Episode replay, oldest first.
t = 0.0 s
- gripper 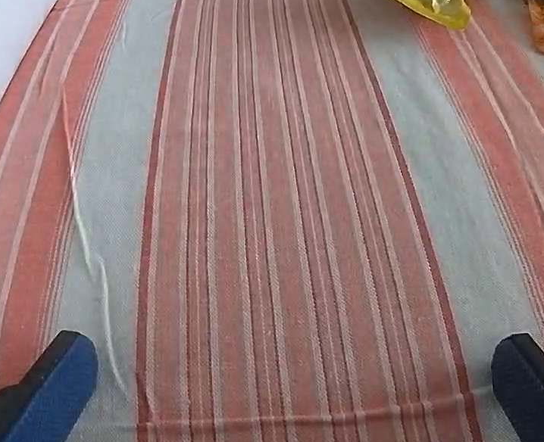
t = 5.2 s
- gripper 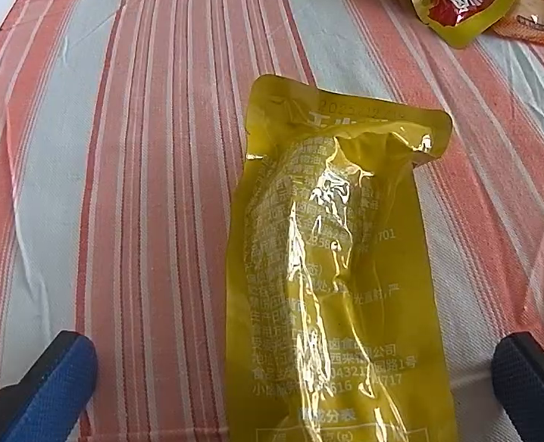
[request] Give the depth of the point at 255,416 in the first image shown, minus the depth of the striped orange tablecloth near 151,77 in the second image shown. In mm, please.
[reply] -68 millimetres
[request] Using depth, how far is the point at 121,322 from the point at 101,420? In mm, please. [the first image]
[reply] 27 millimetres
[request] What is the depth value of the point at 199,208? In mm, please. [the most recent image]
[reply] 136 millimetres
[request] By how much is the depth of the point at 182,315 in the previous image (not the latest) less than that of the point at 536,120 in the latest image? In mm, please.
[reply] 35 millimetres
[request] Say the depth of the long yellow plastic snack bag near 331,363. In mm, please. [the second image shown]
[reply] 90 millimetres
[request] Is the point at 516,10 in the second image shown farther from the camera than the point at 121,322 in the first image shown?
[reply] yes
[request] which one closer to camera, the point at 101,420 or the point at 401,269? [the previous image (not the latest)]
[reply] the point at 101,420
